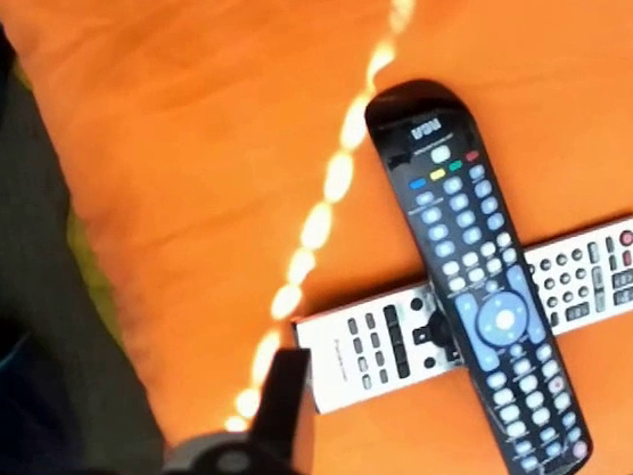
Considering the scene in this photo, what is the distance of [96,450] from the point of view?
64.7cm

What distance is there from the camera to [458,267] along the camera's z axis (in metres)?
0.360

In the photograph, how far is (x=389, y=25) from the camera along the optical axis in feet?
1.260

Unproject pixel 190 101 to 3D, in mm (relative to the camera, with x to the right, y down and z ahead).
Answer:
(-58, -63, 397)

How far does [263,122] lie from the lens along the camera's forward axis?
39.4 centimetres

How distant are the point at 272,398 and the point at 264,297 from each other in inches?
11.01

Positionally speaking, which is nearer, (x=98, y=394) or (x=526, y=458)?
(x=526, y=458)

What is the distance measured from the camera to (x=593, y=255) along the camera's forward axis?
412 mm

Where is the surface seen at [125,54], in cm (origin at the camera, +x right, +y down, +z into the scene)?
(-8.8, -8.6, 40.3)

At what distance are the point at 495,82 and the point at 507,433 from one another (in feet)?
0.536

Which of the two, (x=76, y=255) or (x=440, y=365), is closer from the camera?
(x=440, y=365)

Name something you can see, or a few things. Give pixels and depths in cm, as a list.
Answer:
- slim silver bar-shaped remote (380,353): 40.8 cm
- square orange cloth cushion (197,79): 39.5 cm

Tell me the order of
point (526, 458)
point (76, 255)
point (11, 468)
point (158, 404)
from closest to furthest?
point (526, 458) < point (158, 404) < point (11, 468) < point (76, 255)

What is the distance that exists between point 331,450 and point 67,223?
27.5 cm

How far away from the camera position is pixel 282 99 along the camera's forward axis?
391mm

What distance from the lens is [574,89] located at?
395 millimetres

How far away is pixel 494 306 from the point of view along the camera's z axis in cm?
36.2

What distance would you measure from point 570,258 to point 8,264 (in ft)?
1.309
